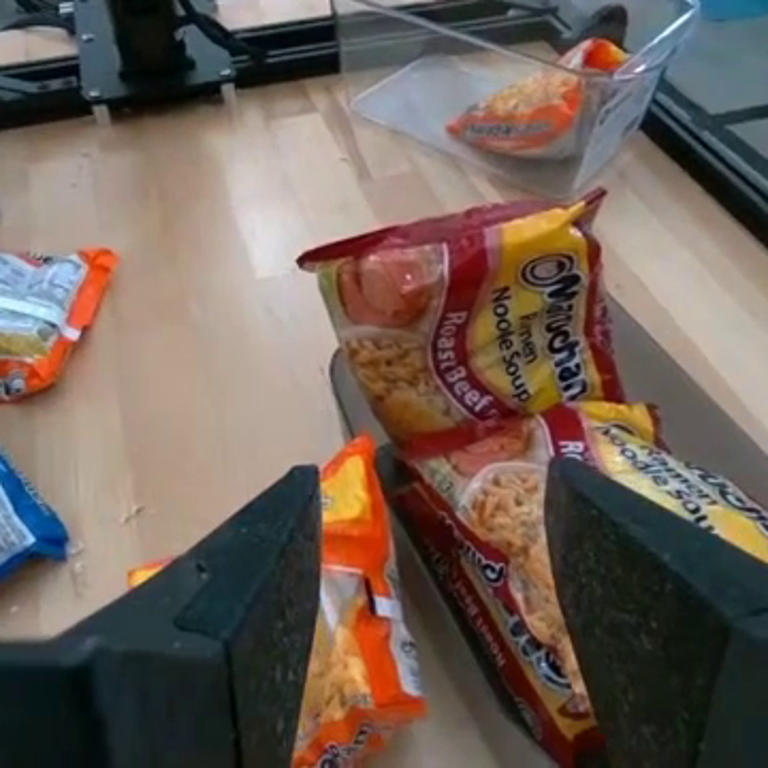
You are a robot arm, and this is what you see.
How far apart are the fingertips and the orange packet at column 359, row 587, in centimetres?
15.6
